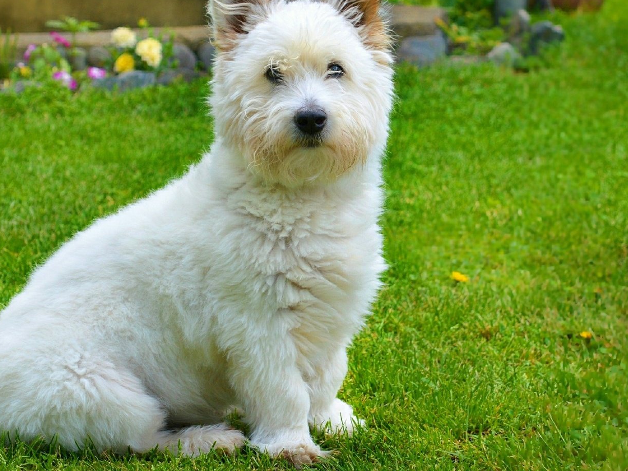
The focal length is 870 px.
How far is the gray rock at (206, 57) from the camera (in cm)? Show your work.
Opposite edges: (208, 39), (202, 66)
Physical size ≈ 22.6 cm
Size in the image = √((208 - 202)² + (66 - 39)²) = 28 px
Distance from the camera = focal length · physical size / size in the image = 870 · 22.6 / 28 = 702.2 cm
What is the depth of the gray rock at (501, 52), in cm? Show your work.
Opposite edges: (486, 56), (521, 56)
Physical size ≈ 30.6 cm
Size in the image = 521 - 486 = 35 px
Distance from the camera = focal length · physical size / size in the image = 870 · 30.6 / 35 = 760.6 cm
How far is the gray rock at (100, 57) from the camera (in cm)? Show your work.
Opposite edges: (86, 56), (111, 56)
Physical size ≈ 20.4 cm
Size in the image = 111 - 86 = 25 px
Distance from the camera = focal length · physical size / size in the image = 870 · 20.4 / 25 = 709.9 cm
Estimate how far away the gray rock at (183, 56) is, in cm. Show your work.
Opposite edges: (183, 43), (183, 69)
Physical size ≈ 21.4 cm
Size in the image = 69 - 43 = 26 px
Distance from the camera = focal length · physical size / size in the image = 870 · 21.4 / 26 = 716.1 cm
